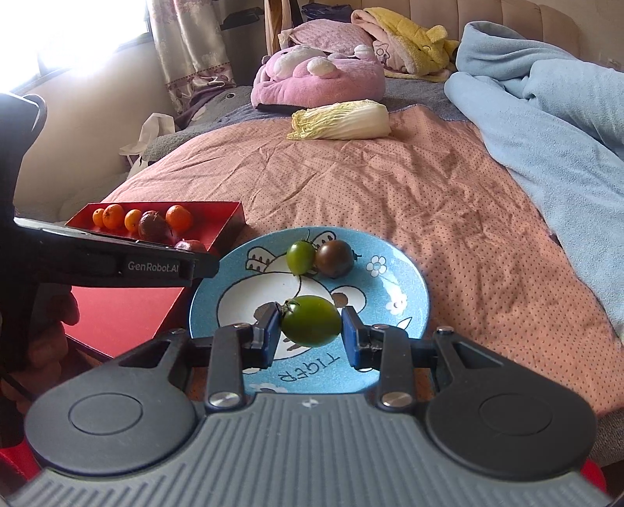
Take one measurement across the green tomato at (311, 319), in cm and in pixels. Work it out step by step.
True size ~ 2.5 cm
Edges: (311, 295), (311, 347)
Size in pixels = 347 - 295 = 52 px
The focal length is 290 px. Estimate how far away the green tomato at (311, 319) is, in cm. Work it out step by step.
Distance from the camera = focal length * true size / size in pixels = 290 * 2.5 / 52 = 13.9 cm
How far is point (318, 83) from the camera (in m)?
0.596
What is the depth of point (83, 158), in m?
1.047
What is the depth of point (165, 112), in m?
1.461
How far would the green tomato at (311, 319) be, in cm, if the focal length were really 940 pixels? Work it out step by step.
Distance from the camera = focal length * true size / size in pixels = 940 * 2.5 / 52 = 45.2 cm
